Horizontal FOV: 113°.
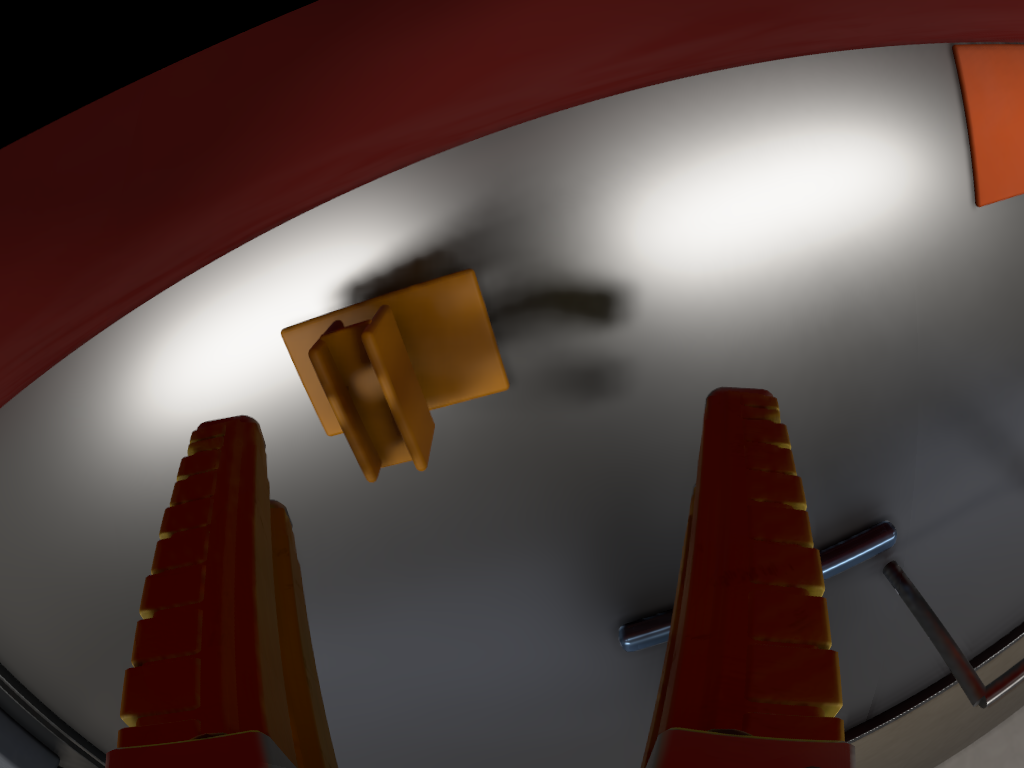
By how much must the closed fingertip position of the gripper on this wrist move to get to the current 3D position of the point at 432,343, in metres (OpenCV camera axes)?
(-0.021, -0.039, 0.046)

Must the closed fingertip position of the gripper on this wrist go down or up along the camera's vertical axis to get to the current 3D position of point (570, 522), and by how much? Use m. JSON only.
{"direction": "down", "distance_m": 0.041}

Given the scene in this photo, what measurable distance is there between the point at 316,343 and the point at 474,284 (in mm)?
61

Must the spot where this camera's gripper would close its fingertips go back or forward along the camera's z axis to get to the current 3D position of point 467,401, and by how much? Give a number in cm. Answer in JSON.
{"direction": "forward", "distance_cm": 6.1}

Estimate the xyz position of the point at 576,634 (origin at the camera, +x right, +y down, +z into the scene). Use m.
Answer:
(0.037, 0.144, 0.272)

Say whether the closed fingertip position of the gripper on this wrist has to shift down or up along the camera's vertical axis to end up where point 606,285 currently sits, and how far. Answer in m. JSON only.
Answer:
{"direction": "up", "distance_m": 0.060}

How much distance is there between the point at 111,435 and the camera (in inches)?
8.18

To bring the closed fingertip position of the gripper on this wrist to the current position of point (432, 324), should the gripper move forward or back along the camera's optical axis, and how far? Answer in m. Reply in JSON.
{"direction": "forward", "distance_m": 0.043}

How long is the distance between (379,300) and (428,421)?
0.048 m

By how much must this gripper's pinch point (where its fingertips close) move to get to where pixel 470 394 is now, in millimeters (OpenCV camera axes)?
(-8, -20, 55)

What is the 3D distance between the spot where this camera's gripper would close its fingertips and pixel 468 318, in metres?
0.064

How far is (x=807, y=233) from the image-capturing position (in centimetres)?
17.9

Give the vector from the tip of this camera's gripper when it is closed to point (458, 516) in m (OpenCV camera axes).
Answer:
(-0.016, 0.037, 0.086)

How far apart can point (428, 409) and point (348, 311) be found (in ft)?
0.155

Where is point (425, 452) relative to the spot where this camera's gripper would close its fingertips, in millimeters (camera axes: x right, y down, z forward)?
(-20, -2, 22)

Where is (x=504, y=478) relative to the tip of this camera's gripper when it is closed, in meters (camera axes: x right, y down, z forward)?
(0.005, 0.017, 0.078)

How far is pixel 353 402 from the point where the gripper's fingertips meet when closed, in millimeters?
50

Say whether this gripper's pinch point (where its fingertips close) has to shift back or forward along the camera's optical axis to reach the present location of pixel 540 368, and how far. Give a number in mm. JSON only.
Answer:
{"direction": "forward", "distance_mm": 56}

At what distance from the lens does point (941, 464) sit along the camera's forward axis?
236 mm

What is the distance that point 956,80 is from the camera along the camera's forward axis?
0.477 feet
